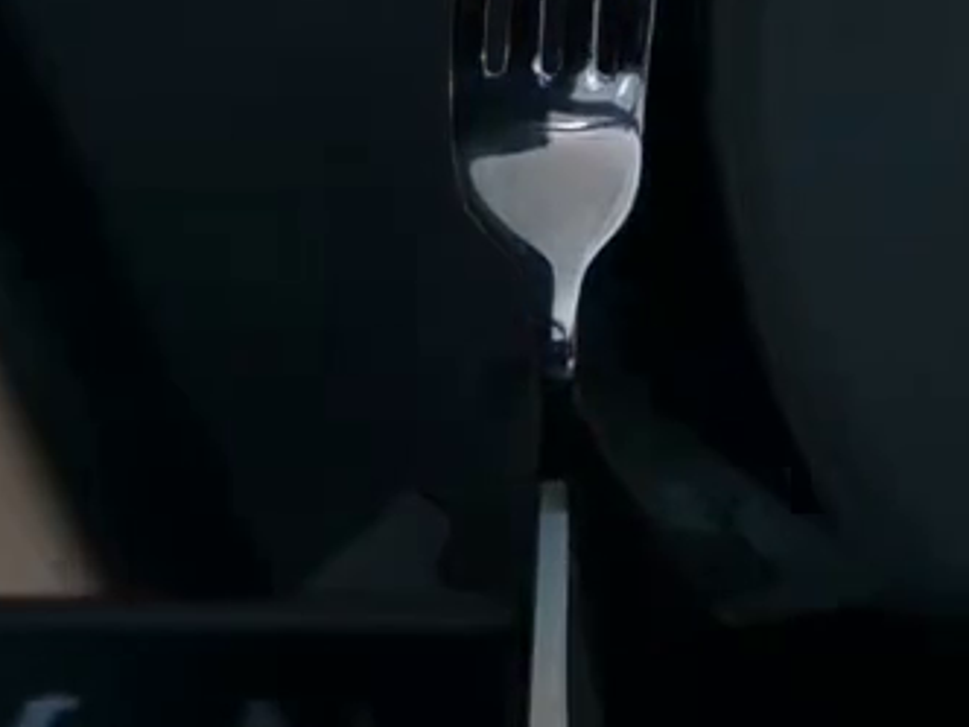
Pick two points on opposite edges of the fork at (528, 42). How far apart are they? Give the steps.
True span ≈ 2.3 cm
Opposite edges: (458, 36), (649, 54)
Span in pixels = √((649 - 458)² + (54 - 36)²) = 192 px
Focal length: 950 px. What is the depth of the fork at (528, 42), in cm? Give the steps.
Distance from the camera = focal length · true span / span in pixels = 950 · 2.3 / 192 = 11.4 cm
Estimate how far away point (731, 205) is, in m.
0.157
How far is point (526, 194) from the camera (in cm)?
10.9
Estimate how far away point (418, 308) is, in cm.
16.3
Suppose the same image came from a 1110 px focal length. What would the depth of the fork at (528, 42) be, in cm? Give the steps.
Distance from the camera = focal length · true span / span in pixels = 1110 · 2.3 / 192 = 13.3 cm
